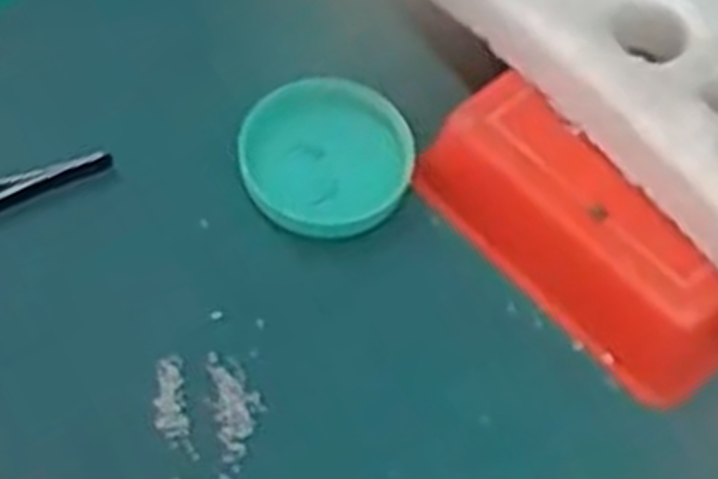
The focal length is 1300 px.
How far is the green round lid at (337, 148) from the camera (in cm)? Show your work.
Opposite edges: (237, 157), (415, 157)
True size ≈ 7.0 cm
Size in pixels = 415 − 237 = 178 px
Depth = focal length × true size / size in pixels = 1300 × 7.0 / 178 = 51.1 cm
